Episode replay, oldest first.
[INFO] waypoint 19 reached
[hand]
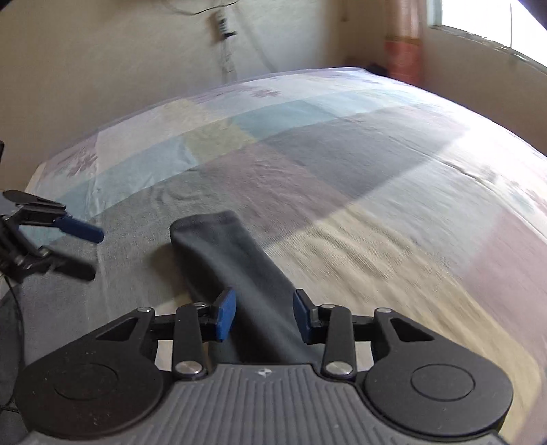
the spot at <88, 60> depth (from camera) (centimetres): 89.4
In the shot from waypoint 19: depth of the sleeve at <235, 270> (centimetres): 23.7
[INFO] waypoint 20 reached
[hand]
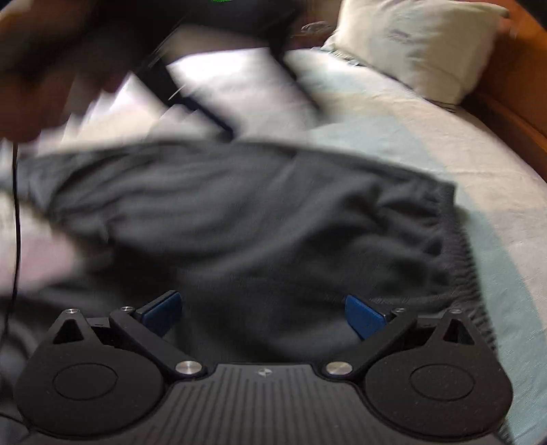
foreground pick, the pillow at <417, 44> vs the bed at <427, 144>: bed
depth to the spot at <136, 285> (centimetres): 15.9
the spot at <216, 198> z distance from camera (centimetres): 21.4
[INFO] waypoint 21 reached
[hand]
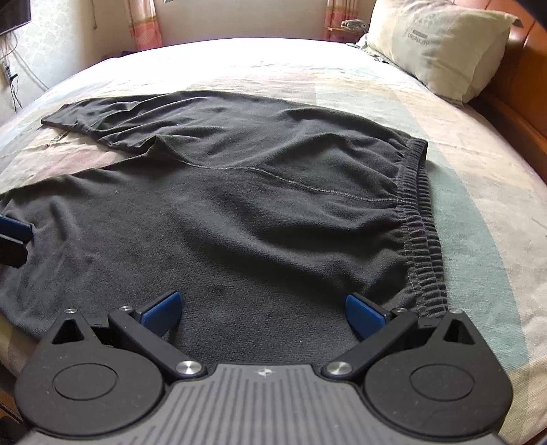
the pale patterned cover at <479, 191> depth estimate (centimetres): 21.2
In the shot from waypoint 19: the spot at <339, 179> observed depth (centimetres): 35.5
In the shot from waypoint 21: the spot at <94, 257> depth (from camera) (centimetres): 16.5
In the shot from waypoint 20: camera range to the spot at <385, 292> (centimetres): 14.7
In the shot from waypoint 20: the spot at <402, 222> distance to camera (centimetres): 18.2
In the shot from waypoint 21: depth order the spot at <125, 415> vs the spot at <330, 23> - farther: spot at <330, 23>
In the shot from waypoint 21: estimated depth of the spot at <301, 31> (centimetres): 173.0
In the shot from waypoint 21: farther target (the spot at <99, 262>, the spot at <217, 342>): spot at <99, 262>
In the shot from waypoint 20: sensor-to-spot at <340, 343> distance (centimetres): 12.7
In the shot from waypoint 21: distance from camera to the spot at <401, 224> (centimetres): 16.7
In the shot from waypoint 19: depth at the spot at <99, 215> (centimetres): 36.2
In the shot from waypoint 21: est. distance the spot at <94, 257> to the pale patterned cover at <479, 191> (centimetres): 38.6
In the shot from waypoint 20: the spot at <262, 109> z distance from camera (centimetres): 36.3
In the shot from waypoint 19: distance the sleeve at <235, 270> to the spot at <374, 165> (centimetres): 28.7
